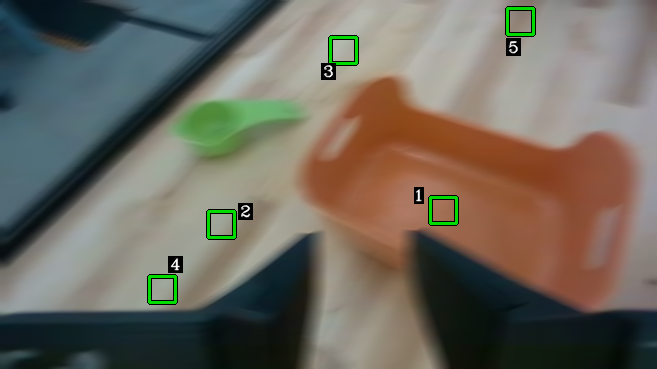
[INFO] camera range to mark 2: 34.5 cm.
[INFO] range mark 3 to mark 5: 24.3 cm.
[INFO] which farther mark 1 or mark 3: Mark 3.
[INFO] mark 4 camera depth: 31.1 cm.
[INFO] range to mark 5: 44.5 cm.
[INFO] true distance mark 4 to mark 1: 27.4 cm.
